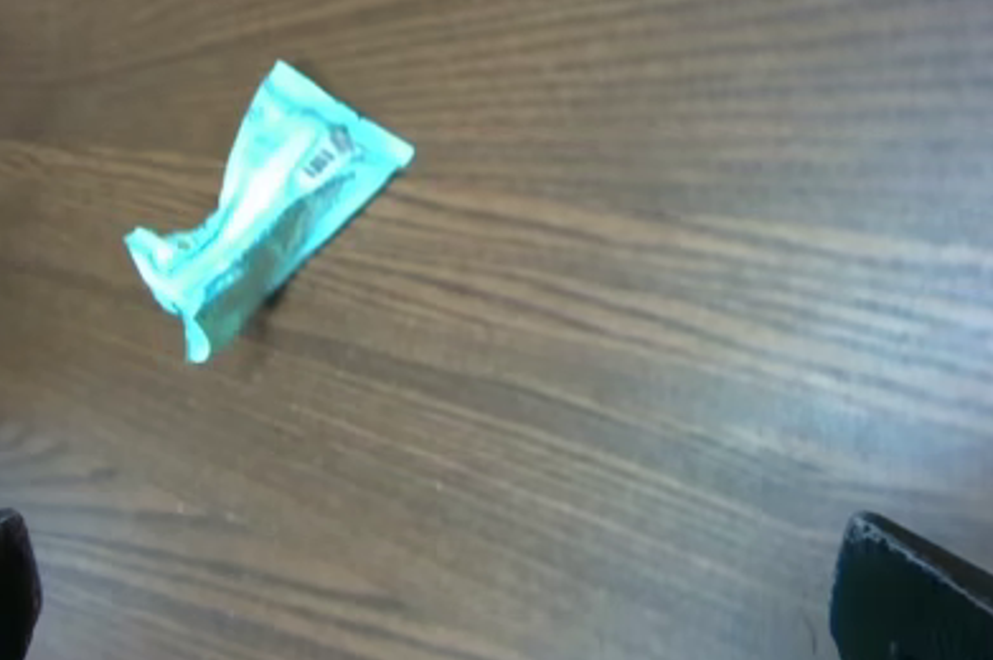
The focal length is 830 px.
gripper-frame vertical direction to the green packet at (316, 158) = down
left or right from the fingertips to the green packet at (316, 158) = left
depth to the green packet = 345 millimetres
